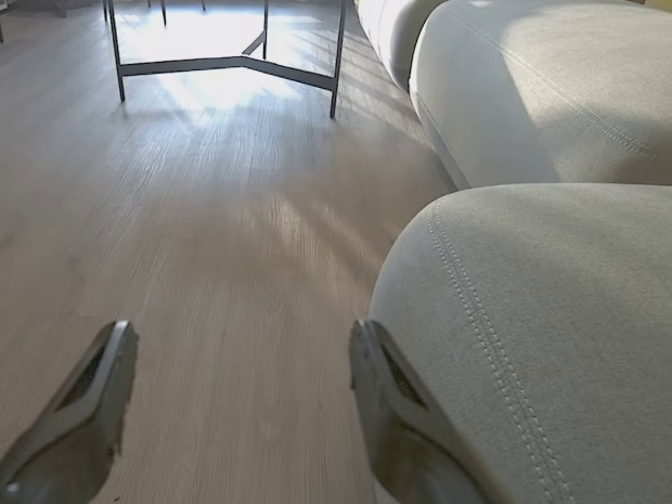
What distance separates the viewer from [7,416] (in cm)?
64.1

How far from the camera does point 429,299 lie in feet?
1.466

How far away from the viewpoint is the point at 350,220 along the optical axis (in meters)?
1.115

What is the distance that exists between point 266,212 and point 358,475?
61.3cm

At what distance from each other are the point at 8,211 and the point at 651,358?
1.156 metres

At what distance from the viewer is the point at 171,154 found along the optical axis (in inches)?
52.57

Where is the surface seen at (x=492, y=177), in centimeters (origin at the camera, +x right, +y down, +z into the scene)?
(25.0, -12.2, 93.2)

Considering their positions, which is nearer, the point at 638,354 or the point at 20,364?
the point at 638,354

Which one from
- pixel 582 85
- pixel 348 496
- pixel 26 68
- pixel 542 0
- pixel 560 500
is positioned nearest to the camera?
pixel 560 500

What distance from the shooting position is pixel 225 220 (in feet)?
3.561

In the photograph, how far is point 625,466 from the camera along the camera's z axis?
273 mm

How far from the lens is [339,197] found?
3.909ft

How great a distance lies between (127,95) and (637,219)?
5.354 feet

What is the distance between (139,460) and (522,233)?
49.1cm

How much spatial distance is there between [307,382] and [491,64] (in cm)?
65.1

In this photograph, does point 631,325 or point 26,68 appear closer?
point 631,325

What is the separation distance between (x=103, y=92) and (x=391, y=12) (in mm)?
994

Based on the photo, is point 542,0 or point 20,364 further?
point 542,0

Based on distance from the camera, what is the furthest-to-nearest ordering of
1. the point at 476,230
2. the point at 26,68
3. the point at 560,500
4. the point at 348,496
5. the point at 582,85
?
the point at 26,68, the point at 582,85, the point at 348,496, the point at 476,230, the point at 560,500

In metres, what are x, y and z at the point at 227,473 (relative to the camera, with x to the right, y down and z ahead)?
(-0.127, 0.259, 0.617)

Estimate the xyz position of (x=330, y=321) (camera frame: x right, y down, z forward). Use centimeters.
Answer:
(-1.1, 10.9, 86.0)

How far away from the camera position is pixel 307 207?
3.777 ft

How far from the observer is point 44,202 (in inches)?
43.35
